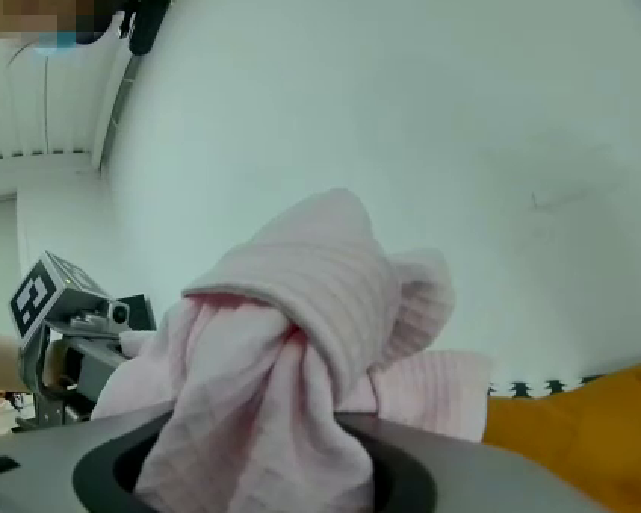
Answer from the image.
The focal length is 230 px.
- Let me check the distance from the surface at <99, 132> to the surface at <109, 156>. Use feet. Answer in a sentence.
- I'd say 1.0 ft.
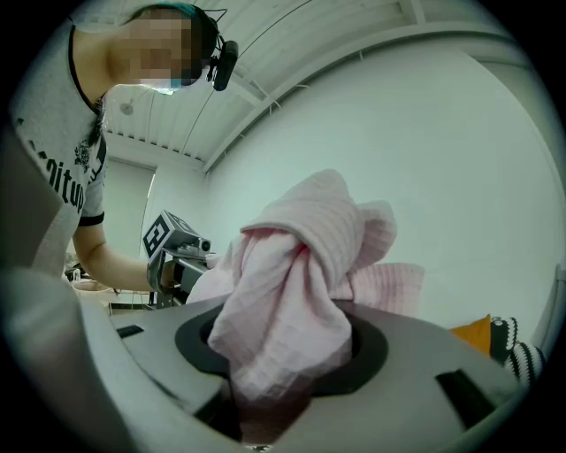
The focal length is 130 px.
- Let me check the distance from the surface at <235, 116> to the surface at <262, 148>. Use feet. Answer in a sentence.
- I'd say 3.3 ft.
